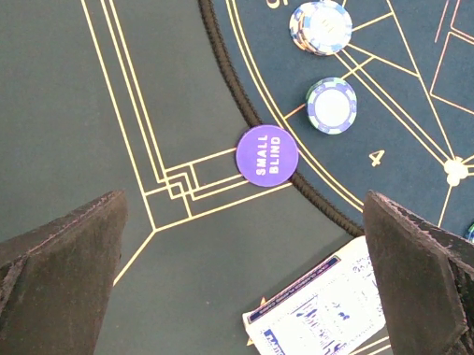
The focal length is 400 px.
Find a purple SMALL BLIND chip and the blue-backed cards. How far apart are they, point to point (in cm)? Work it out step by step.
Purple SMALL BLIND chip: at (267, 155), depth ≈ 30.5 cm
Blue-backed cards: at (325, 309), depth ≈ 30.1 cm
Offset across the image ≈ 12.4 cm
Depth offset = 30.5 - 30.1 = 0.4 cm
Total distance = √(offset across the image² + depth offset²) = √(12.4² + 0.4²) = 12.4 cm
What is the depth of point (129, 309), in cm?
28.9
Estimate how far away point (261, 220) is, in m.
0.31
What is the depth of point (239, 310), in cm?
30.6
